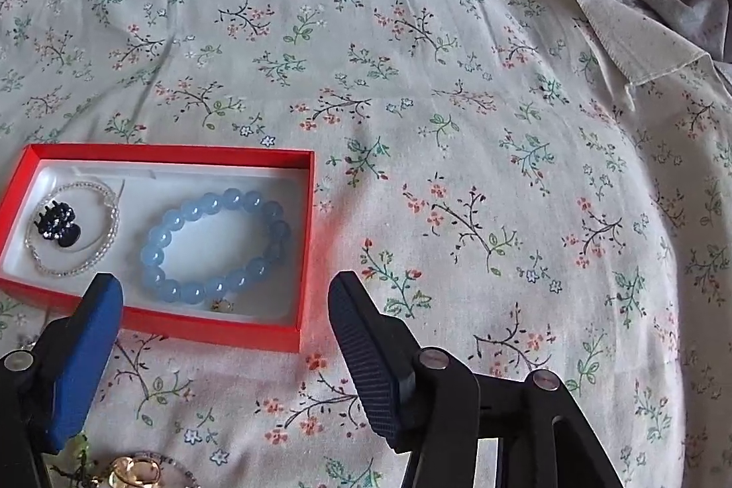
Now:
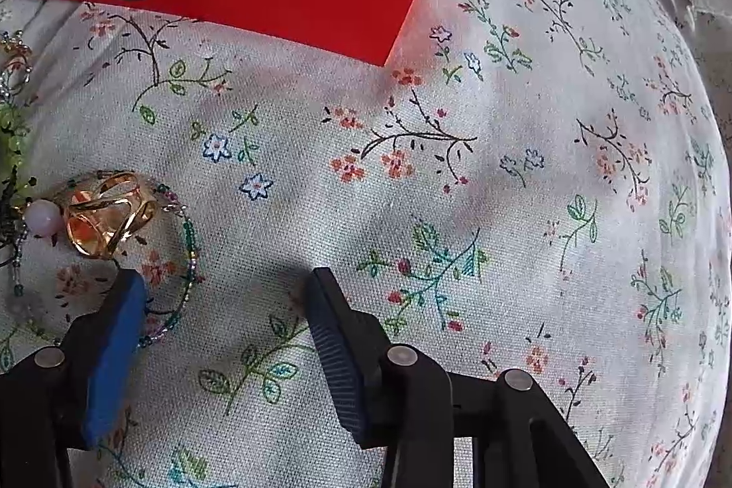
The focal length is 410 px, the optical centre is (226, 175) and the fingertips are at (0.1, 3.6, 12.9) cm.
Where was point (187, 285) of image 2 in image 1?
out of view
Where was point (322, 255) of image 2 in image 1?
out of view
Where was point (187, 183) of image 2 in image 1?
[178, 458]
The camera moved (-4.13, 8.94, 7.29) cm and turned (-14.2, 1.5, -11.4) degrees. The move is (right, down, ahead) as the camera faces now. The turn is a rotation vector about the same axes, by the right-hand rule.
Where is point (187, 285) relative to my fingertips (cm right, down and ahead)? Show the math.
In image 1: out of view, so can't triangulate
Estimated depth ≈ 11.6 cm
Right of the camera = (x − centre x) × depth / focal length = (187 − 226) × 11.6 / 410 = -1.1 cm
Down from the camera = (y − centre y) × depth / focal length = (285 − 175) × 11.6 / 410 = 3.1 cm
From the fingertips = (right, down, depth) − fingertips = (-1.1, 3.1, 11.6) − (0.1, 3.6, 12.9) = (-1.2, -0.5, -1.3) cm
If I closed now, would that point be between the fingertips? yes
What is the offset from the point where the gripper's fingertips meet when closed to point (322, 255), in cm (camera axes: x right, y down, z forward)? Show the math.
In image 1: out of view, so can't triangulate
Estimated depth ≈ 11.9 cm
Right of the camera = (x − centre x) × depth / focal length = (322 − 226) × 11.9 / 410 = 2.8 cm
Down from the camera = (y − centre y) × depth / focal length = (255 − 175) × 11.9 / 410 = 2.3 cm
From the fingertips = (right, down, depth) − fingertips = (2.8, 2.3, 11.9) − (0.1, 3.6, 12.9) = (2.7, -1.3, -1.0) cm
If I closed now, would that point be between the fingertips? maybe
